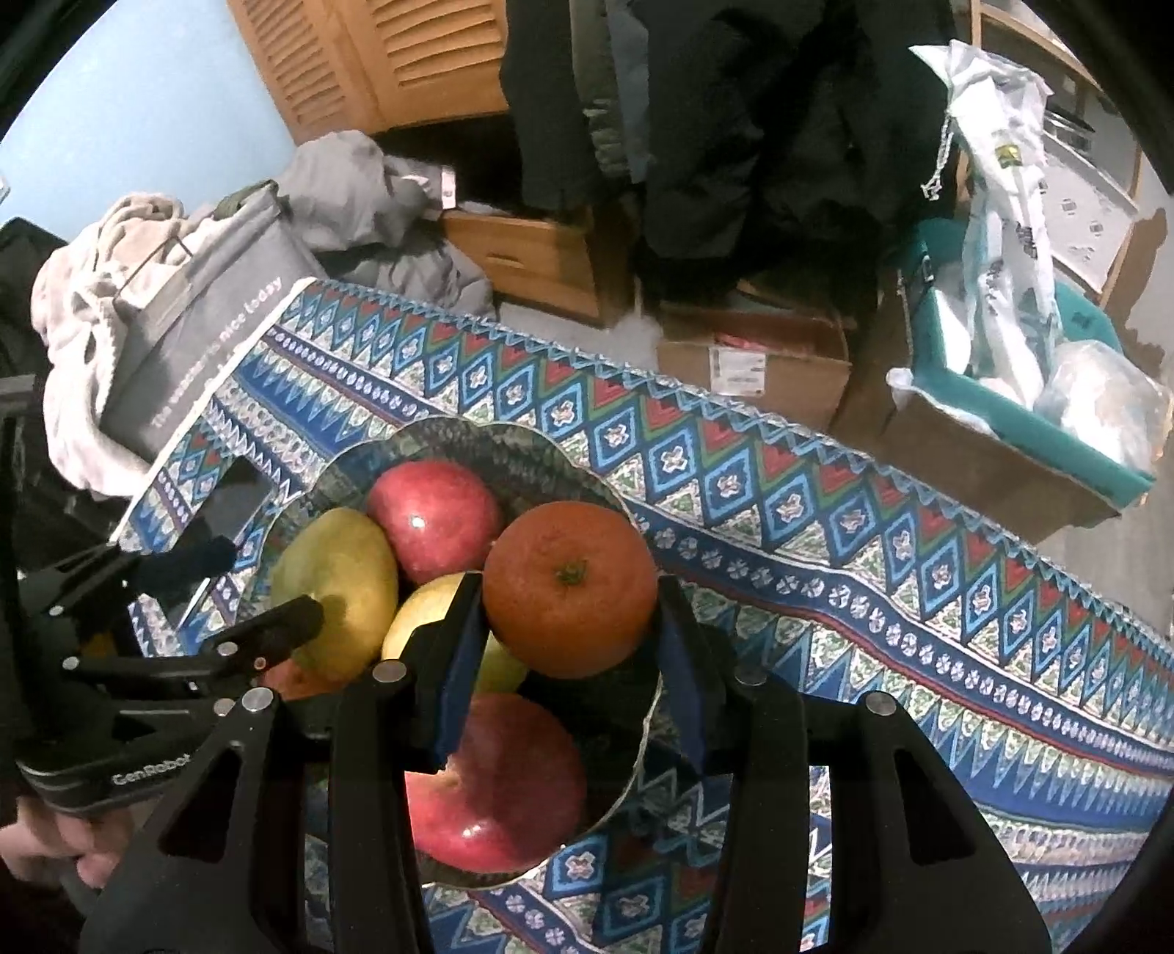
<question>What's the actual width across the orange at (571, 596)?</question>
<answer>1.6in</answer>
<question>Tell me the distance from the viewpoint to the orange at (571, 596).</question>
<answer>3.8in</answer>
